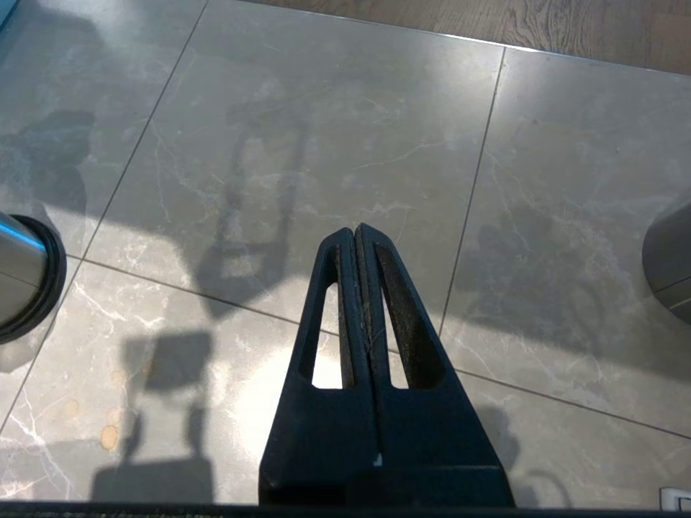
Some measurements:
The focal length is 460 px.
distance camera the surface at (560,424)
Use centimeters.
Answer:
Maybe 63.9 cm.
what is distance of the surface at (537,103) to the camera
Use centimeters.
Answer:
I'd say 80.4 cm.
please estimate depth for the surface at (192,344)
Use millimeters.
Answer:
Depth: 696 mm.
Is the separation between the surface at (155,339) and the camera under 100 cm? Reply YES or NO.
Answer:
YES
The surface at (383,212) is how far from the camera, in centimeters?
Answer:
It's 75.3 cm away.
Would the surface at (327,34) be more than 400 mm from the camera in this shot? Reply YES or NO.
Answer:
YES
